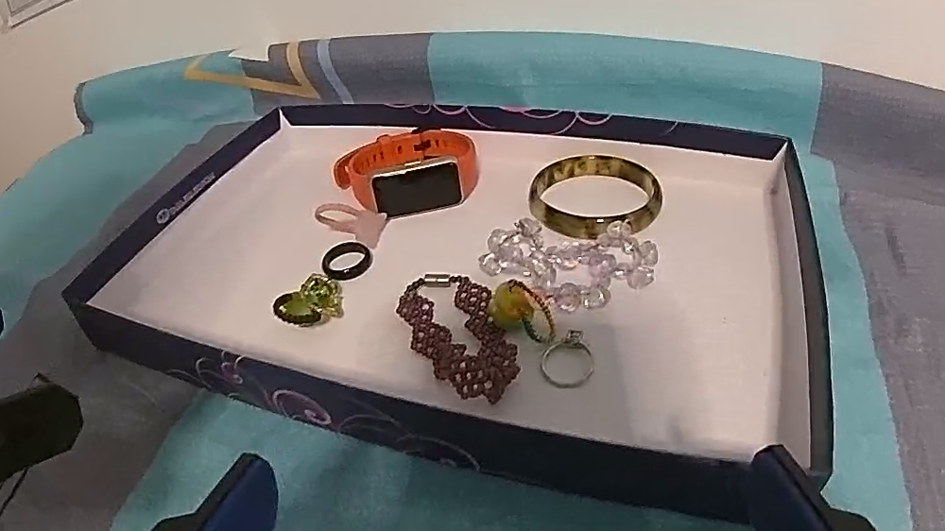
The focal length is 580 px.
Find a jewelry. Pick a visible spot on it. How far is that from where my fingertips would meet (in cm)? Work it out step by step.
Where the fingertips would meet: at (513, 456), depth ≈ 12.9 cm
Jewelry: at (481, 374), depth ≈ 19.2 cm
Forward = object depth - fingertip depth = 19.2 - 12.9 = 6.3 cm
Right of the fingertips ≈ -1.0 cm
Down from the fingertips ≈ -1.1 cm
Total distance = √(forward² + right² + down²) = √(6.3² + (-1.0)² + (-1.1)²) = 6.5 cm
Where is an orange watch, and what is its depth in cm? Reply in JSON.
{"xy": [428, 169], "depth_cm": 26.0}
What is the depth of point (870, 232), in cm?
23.6
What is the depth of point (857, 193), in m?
0.259
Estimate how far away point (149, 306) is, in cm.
23.2
